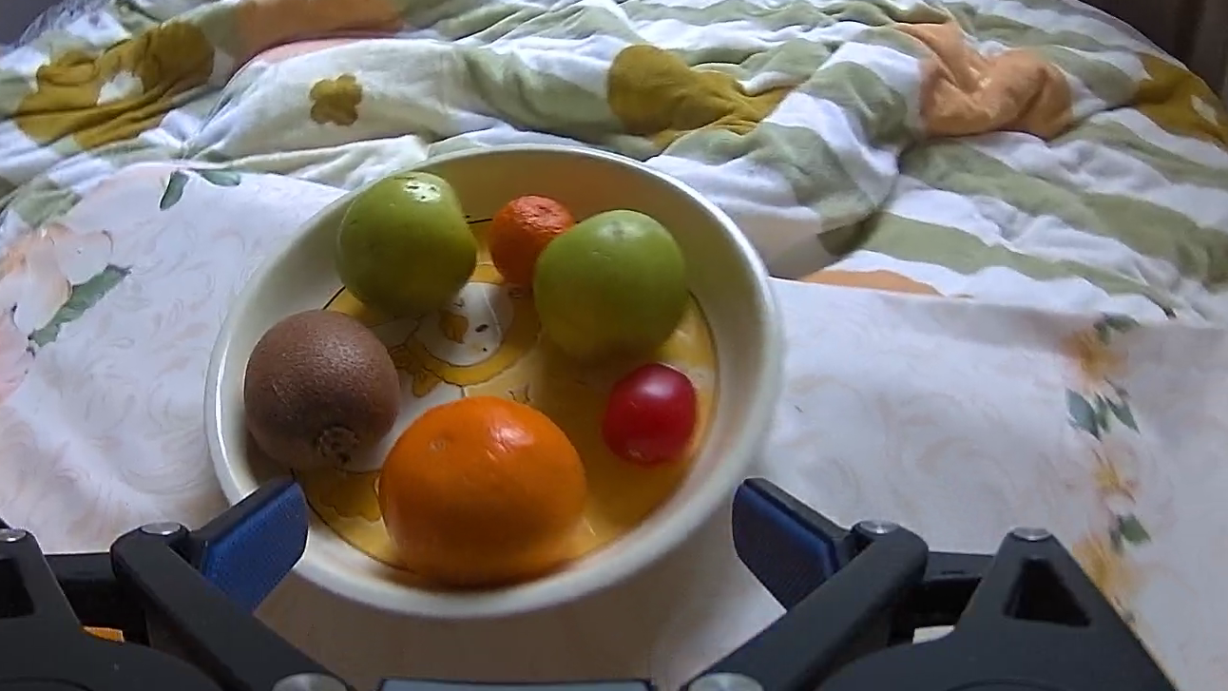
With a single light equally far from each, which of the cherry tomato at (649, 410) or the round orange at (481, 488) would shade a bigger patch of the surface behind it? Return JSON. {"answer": "the round orange"}
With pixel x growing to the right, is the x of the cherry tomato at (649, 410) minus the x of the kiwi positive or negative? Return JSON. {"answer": "positive"}
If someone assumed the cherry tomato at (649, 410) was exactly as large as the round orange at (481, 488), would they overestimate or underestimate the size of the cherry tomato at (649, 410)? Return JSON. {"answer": "overestimate"}
